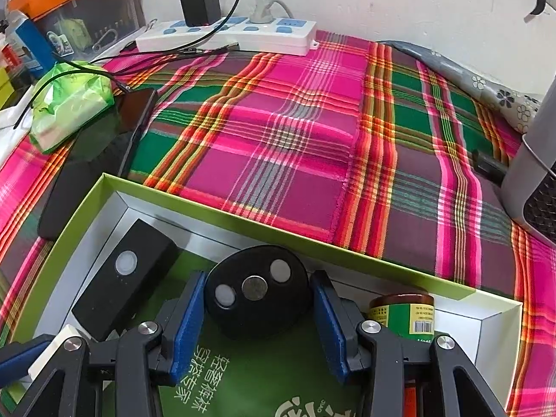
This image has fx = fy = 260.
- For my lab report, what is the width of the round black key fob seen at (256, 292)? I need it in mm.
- approximately 46 millimeters
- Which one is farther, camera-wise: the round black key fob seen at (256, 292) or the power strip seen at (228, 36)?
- the power strip
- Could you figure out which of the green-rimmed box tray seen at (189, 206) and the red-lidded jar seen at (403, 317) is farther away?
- the green-rimmed box tray
